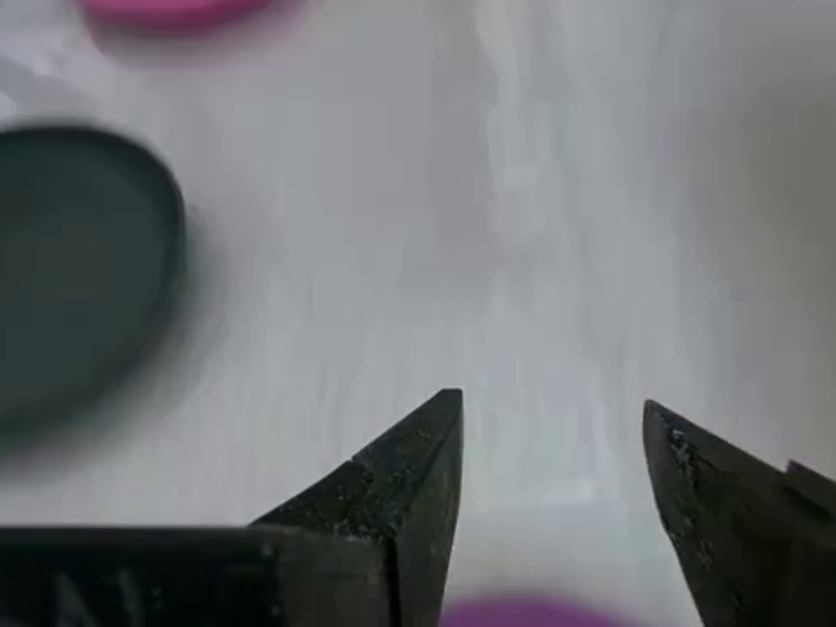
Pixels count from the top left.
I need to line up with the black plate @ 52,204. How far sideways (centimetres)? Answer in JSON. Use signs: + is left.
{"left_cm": 26.5}

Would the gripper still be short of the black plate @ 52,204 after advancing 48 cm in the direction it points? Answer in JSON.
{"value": false}

